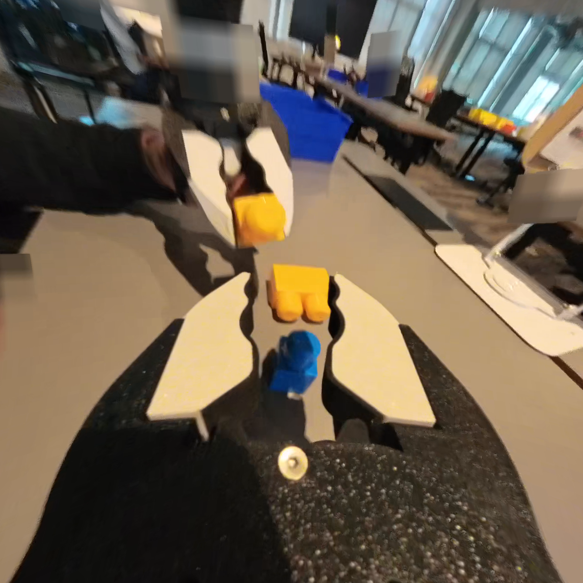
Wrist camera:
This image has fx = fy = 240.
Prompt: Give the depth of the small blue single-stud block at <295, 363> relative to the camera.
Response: 17.8 centimetres

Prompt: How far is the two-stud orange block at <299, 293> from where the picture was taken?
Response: 25.3 centimetres

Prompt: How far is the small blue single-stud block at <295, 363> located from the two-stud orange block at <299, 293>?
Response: 9.0 centimetres

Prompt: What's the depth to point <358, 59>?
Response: 486.8 centimetres

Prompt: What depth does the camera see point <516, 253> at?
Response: 166.7 centimetres

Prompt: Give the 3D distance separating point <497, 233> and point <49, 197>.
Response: 374.6 centimetres

